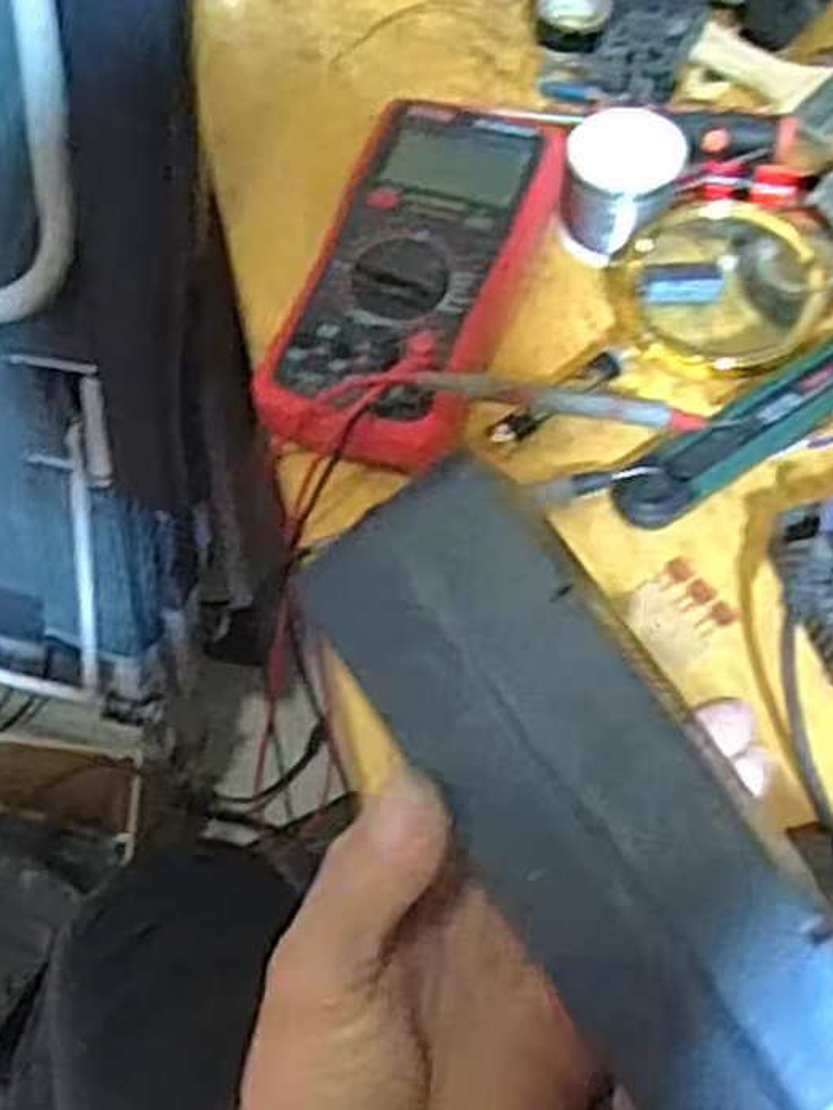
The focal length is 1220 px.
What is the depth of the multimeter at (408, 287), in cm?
54.3
